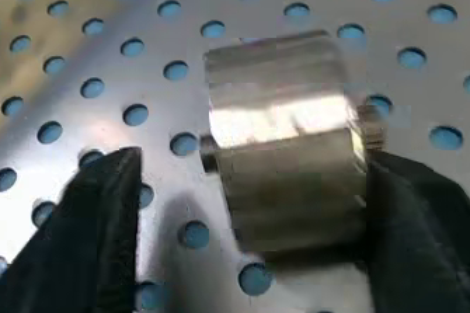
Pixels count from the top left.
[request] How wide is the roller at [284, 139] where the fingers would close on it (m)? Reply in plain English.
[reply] Measured across, the roller at [284, 139] comes to 0.028m.
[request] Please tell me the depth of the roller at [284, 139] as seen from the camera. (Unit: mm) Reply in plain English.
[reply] From where the picture was taken, the roller at [284, 139] is about 89mm away.
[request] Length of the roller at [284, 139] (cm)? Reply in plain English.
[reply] Lengthwise, the roller at [284, 139] comes in at around 4.1cm.
